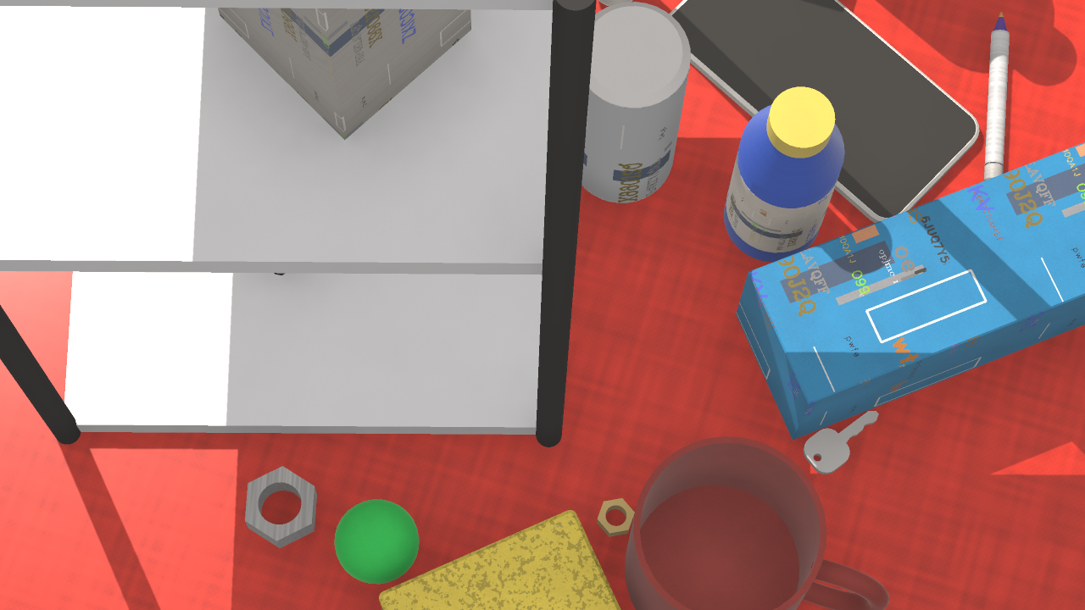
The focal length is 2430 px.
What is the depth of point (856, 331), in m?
1.141
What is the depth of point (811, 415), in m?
1.157
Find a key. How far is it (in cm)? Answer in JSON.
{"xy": [834, 445], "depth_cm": 119.0}
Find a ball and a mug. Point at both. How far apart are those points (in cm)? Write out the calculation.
Ball: pixel (376, 541), depth ≈ 113.6 cm
Mug: pixel (736, 535), depth ≈ 117.6 cm
Difference in the image plane ≈ 17.1 cm
Depth difference = 117.6 − 113.6 = 4.0 cm
Distance = √(difference in the image plane² + depth difference²) = √(17.1² + 4.0²) = 17.6 cm
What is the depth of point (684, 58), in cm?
111.2
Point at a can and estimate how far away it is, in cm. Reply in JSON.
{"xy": [634, 101], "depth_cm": 110.6}
